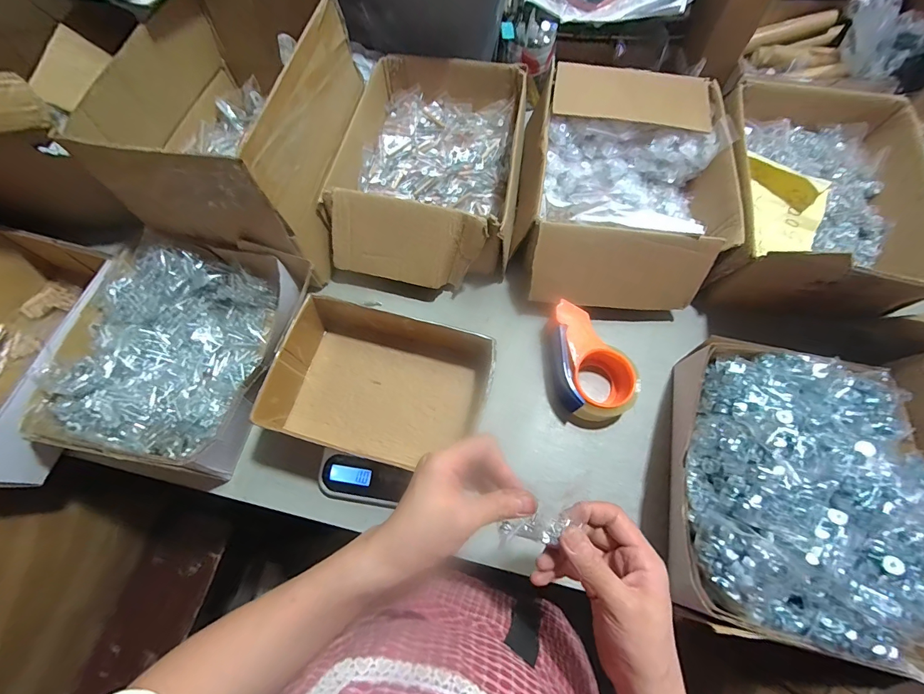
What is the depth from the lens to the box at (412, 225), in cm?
61.2
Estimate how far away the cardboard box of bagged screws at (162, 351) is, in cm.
52.0
